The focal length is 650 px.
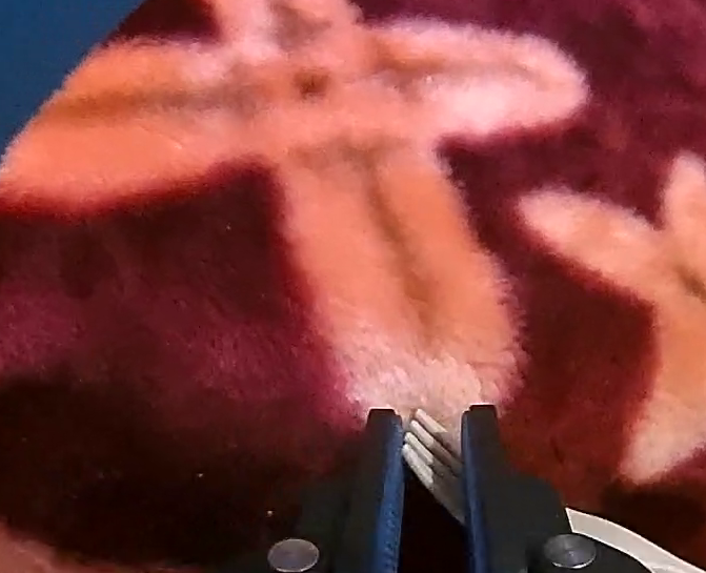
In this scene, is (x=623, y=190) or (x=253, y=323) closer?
(x=253, y=323)

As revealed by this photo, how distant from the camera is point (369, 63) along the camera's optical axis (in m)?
0.163

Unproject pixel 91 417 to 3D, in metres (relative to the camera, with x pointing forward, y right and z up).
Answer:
(0.106, -0.046, -0.023)

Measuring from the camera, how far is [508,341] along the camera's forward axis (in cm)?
13.3

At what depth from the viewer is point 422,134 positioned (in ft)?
0.507

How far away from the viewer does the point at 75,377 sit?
0.356 feet

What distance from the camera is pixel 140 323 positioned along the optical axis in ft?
0.379

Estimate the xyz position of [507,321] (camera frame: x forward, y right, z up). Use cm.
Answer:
(13.5, 3.3, -0.7)

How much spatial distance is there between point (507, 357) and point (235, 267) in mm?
58

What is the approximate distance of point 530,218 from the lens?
0.150 metres

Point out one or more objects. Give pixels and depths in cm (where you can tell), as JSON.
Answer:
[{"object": "dark red plush cloth", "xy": [557, 15], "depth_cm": 20.2}, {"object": "white plastic fork", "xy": [672, 571]}]

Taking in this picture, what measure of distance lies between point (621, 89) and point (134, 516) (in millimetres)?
182

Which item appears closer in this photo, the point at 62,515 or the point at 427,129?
the point at 62,515

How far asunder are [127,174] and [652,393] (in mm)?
123

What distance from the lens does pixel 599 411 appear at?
0.130 m

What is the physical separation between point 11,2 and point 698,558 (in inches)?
21.25

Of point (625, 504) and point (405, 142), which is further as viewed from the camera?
point (405, 142)

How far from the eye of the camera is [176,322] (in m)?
0.117
